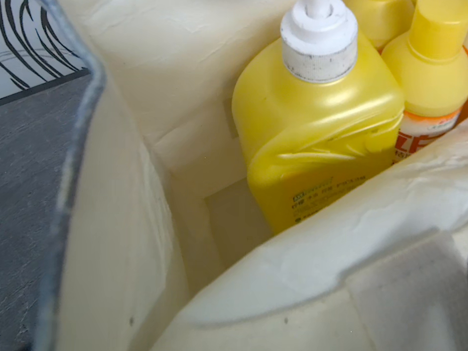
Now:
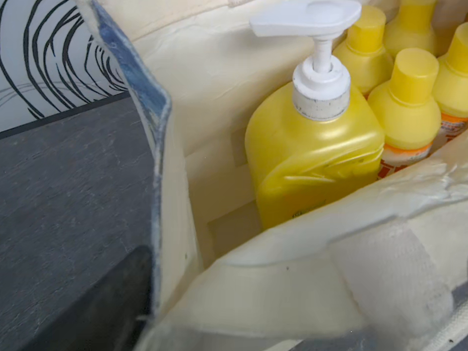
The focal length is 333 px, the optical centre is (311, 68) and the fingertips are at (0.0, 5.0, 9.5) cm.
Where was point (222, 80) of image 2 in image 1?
[206, 38]
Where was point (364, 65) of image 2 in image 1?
[378, 12]
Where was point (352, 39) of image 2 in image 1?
out of view
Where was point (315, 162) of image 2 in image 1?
[316, 135]
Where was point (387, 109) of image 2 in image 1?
[406, 67]
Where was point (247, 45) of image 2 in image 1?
out of view
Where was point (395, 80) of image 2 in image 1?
[416, 29]
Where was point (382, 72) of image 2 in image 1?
[401, 21]
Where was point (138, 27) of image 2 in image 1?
out of view
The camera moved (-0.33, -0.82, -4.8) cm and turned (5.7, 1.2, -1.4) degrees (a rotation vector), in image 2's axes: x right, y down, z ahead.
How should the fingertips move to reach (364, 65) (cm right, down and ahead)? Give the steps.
Match in image 1: (378, 12)
Lens distortion: small, but non-square pixels can throw off triangulation
Depth by eye ~ 25.5 cm
Right of the camera = (x - centre x) * depth / focal length = (364 - 311) * 25.5 / 333 = 4.1 cm
Down from the camera = (y - centre y) * depth / focal length = (65 - 68) * 25.5 / 333 = -0.2 cm
Offset = (right, down, depth) - fingertips = (4.1, -0.2, 25.5) - (0.0, 5.0, 9.5) = (4.1, -5.2, 16.0) cm
Between the fingers? no
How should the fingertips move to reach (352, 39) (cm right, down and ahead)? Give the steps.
Match in image 1: out of view, so can't triangulate
Depth by eye ~ 25.2 cm
Right of the camera = (x - centre x) * depth / focal length = (352 - 311) * 25.2 / 333 = 3.1 cm
Down from the camera = (y - centre y) * depth / focal length = (39 - 68) * 25.2 / 333 = -2.2 cm
Offset = (right, down, depth) - fingertips = (3.1, -2.2, 25.2) - (0.0, 5.0, 9.5) = (3.1, -7.2, 15.7) cm
Between the fingers? no
